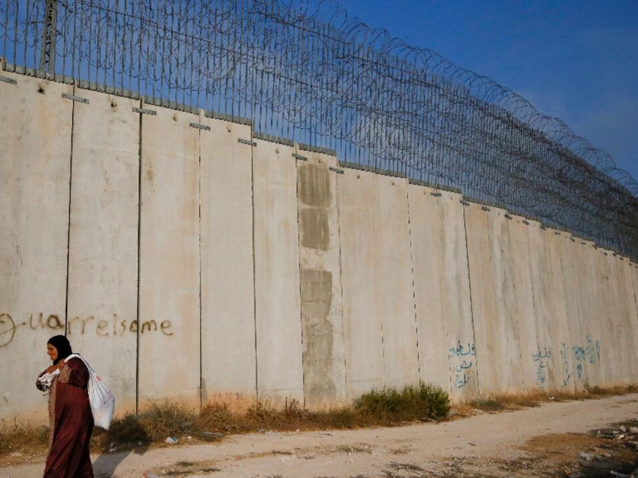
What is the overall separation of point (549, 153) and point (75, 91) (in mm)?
15982

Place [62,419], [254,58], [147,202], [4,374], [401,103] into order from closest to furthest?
[62,419]
[4,374]
[147,202]
[254,58]
[401,103]

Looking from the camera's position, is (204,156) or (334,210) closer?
(204,156)

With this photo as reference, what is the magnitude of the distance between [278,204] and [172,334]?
3081 mm

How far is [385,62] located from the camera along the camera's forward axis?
13.6 metres

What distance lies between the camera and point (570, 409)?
1476cm

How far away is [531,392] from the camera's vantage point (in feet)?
54.3

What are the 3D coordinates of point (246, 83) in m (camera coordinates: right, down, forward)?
(-1.28, -2.74, 10.77)

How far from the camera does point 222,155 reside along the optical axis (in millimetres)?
10070

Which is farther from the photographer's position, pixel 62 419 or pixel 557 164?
pixel 557 164

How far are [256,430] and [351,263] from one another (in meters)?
3.97

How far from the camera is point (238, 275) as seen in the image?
32.5 ft

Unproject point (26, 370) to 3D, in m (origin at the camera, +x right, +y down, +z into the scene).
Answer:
(-3.67, 1.65, 7.48)

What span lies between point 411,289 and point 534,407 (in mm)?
4854

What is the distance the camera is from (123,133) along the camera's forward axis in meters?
8.91

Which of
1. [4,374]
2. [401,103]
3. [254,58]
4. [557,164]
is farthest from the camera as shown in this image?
[557,164]

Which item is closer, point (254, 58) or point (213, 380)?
point (213, 380)

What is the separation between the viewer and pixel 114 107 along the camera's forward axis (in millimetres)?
8889

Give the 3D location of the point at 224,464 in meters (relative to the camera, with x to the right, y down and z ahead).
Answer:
(-1.05, 2.51, 6.77)

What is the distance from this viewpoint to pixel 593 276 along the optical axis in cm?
2225

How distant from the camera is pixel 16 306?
7522 mm

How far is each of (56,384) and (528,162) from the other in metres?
16.6

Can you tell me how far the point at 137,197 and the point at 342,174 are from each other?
4504 millimetres
